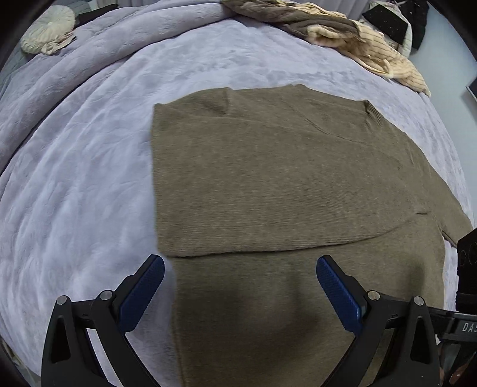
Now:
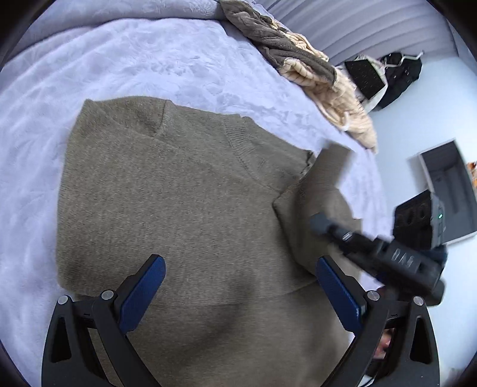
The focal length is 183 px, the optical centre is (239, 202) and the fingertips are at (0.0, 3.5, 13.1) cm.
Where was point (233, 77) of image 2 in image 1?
[272, 57]
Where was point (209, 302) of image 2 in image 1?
[308, 242]
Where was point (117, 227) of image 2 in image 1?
[212, 190]
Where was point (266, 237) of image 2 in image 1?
[349, 180]
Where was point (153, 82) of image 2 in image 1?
[206, 79]
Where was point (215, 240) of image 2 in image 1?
[304, 184]
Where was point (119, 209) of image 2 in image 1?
[211, 175]
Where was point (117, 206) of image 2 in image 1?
[209, 173]
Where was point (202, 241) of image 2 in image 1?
[293, 186]
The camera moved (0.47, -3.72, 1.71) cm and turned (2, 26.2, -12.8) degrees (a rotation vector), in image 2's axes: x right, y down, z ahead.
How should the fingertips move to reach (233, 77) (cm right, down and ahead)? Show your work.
In image 1: (272, 57)
Lens distortion: too large to triangulate
Depth by eye ≈ 25.1 cm
Right of the camera ≈ -0.9 cm
Down from the camera ≈ -20.7 cm
From the fingertips = (right, down, depth) − fingertips = (-0.9, -20.7, 25.1) − (0.0, 3.5, 13.1) = (-0.9, -24.2, 12.0) cm
Is that point where the fingertips would close? no
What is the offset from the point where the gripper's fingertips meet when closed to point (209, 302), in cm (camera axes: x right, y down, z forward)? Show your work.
In image 1: (308, 242)
Lens distortion: too large to triangulate
Depth by eye ≈ 13.5 cm
Right of the camera ≈ -2.5 cm
Down from the camera ≈ 8.3 cm
From the fingertips = (right, down, depth) − fingertips = (-2.5, 8.3, 13.5) − (0.0, 3.5, 13.1) = (-2.5, 4.8, 0.4) cm
Is that point where the fingertips would close? no
